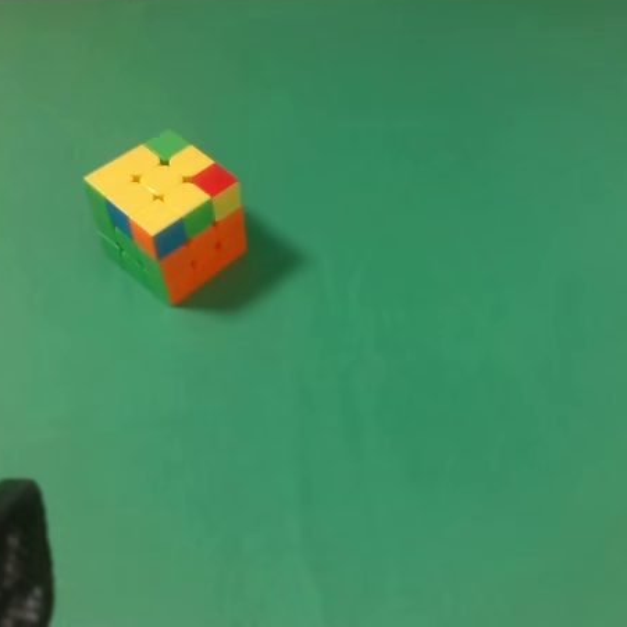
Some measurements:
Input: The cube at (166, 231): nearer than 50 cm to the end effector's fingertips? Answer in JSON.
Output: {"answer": true}
